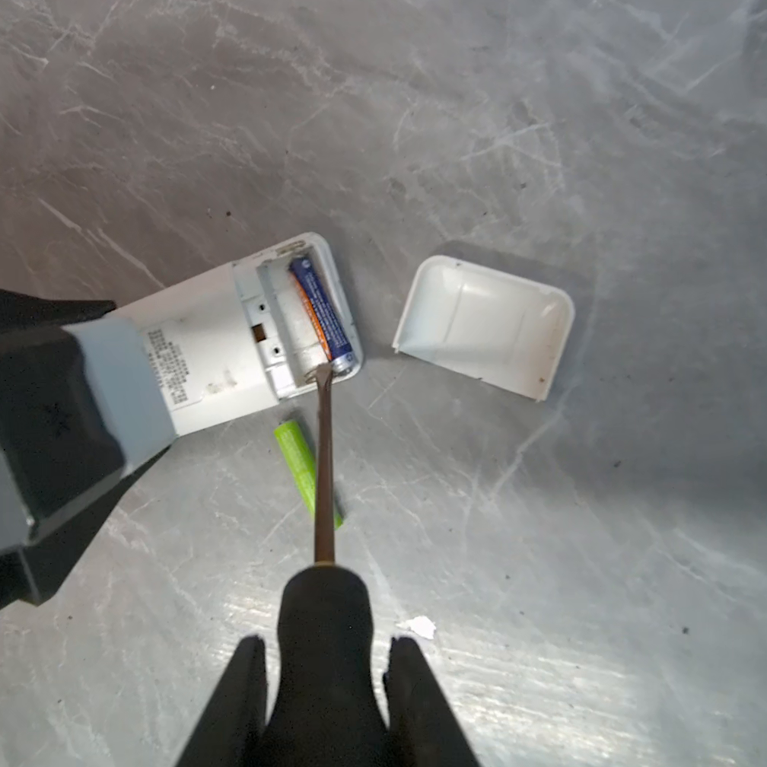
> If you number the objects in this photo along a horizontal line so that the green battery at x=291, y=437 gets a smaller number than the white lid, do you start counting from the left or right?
left
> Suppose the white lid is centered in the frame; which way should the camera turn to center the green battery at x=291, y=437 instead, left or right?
left
